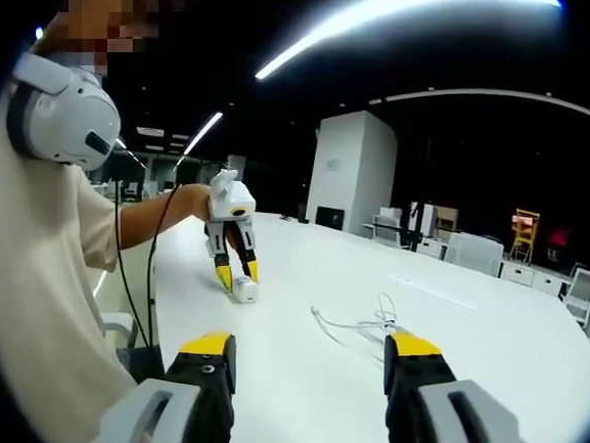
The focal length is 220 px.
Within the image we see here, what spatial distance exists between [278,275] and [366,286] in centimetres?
21.1

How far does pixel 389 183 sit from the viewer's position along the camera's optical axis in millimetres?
3490

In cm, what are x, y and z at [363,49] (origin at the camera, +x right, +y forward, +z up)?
(71.6, 174.8, 192.9)

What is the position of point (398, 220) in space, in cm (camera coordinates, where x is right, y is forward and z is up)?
(127.5, 246.4, 2.1)

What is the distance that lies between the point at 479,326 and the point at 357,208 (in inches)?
115.23

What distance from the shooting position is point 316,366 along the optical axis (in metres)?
0.20

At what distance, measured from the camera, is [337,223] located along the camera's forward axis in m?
3.10

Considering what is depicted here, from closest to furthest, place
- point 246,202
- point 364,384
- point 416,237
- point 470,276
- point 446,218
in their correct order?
point 364,384 → point 246,202 → point 470,276 → point 416,237 → point 446,218

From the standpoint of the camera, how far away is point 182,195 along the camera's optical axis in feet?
1.27

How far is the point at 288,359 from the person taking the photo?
0.21 meters

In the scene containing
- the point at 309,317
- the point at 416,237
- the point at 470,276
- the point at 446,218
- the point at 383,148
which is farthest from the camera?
the point at 383,148

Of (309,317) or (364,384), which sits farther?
(309,317)

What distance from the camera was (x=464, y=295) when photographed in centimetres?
45.2

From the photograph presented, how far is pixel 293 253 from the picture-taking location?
70.7 cm

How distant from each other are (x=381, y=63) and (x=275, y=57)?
4.023 ft

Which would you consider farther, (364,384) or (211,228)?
(211,228)

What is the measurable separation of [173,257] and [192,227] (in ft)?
1.41

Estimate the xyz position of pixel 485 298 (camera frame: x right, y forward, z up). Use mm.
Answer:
(557, 421, -221)

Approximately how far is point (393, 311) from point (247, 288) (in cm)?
27.0

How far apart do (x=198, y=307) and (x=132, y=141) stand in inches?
262.95

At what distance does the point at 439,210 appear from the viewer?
2662 millimetres

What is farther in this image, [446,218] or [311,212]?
[311,212]

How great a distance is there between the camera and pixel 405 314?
0.34m
